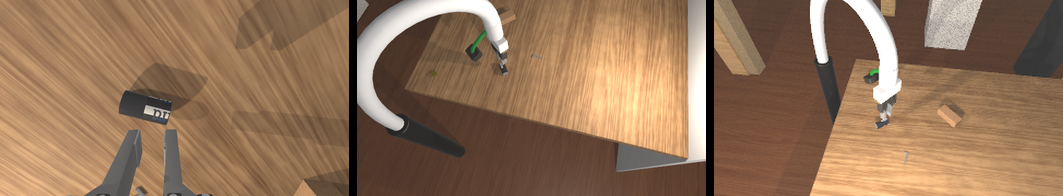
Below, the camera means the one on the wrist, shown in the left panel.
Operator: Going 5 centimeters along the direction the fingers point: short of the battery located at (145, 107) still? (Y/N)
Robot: N
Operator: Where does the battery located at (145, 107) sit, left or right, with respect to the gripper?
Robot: Left
